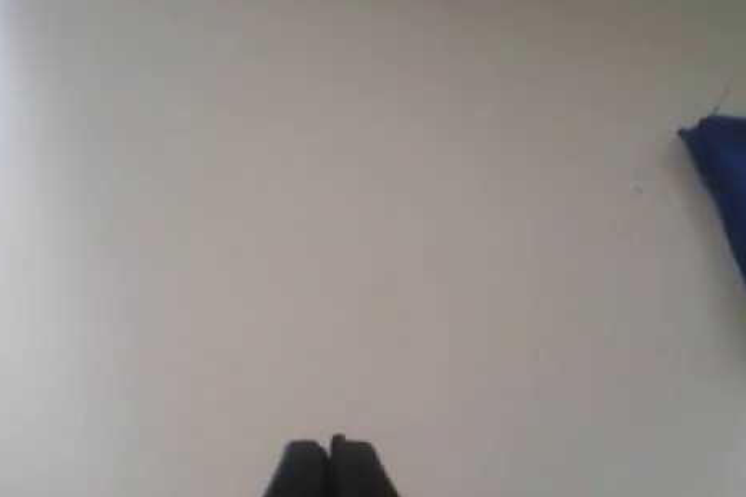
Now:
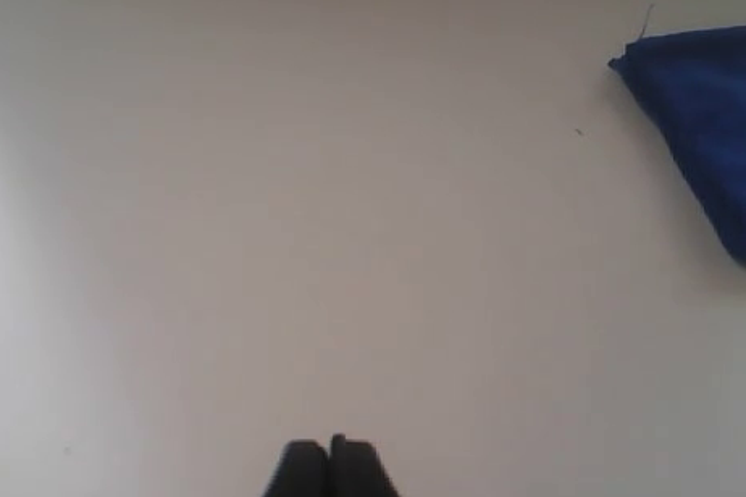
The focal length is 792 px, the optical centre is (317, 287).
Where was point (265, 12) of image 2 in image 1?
[346, 10]
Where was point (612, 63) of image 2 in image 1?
[681, 132]
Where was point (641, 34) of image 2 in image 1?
[714, 111]
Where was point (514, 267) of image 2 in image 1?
[556, 310]
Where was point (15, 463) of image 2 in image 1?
[37, 400]
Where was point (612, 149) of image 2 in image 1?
[669, 216]
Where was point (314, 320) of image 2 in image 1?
[352, 321]
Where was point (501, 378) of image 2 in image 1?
[529, 416]
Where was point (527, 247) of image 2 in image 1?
[572, 294]
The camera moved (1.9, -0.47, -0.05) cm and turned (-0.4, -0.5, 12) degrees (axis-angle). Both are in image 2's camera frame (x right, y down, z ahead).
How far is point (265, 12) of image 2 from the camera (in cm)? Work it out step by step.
Same point in image 1: (346, 10)
Lens distortion: small
Without the rotation = (346, 10) rotated by (0.4, 0.5, -12) degrees = (294, 3)
Shift in x = 294 - 265 = 29 px
Pixels from centre = 294 - 317 = -23 px
Depth = (focal length * move right - pixels from centre * move ahead) / shift = (792 * 1.9 - (-23) * (-0.05)) / 29 = (1504.8 - 1.15) / 29 = 1503.65 / 29 = 51.9 cm
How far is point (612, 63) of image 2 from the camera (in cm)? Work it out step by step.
Same point in image 1: (681, 132)
Lens distortion: small
Without the rotation = (681, 132) rotated by (0.4, 0.5, -12) degrees = (649, 52)
Shift in x = 649 - 612 = 37 px
Pixels from centre = 649 - 317 = 332 px
Depth = (focal length * move right - pixels from centre * move ahead) / shift = (792 * 1.9 - 332 * (-0.05)) / 37 = (1504.8 - (-16.6)) / 37 = 1521.4 / 37 = 41.1 cm
